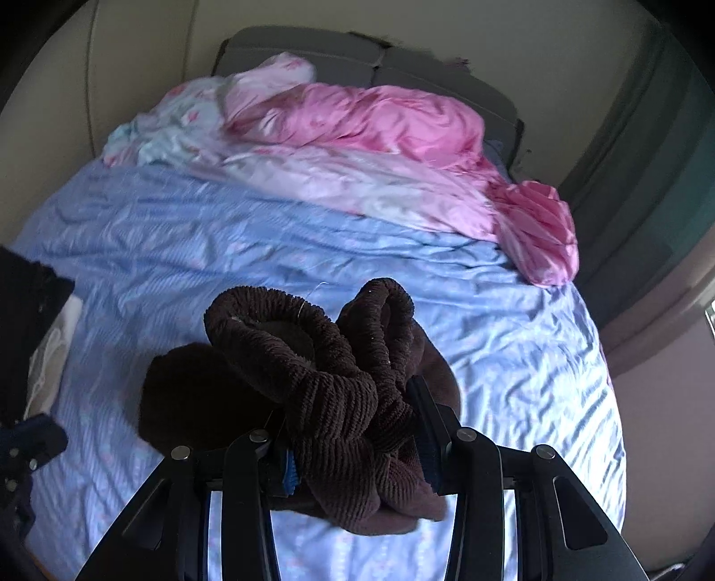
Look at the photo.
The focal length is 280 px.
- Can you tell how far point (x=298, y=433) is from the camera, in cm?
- about 8.2 centimeters
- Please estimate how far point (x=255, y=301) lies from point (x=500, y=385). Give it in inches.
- about 16.7 inches
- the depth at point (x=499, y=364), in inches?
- about 16.6 inches
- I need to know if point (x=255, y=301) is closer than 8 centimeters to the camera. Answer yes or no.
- no
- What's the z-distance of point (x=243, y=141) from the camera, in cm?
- about 51.6 centimeters
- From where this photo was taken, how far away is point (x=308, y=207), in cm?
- about 45.6 centimeters
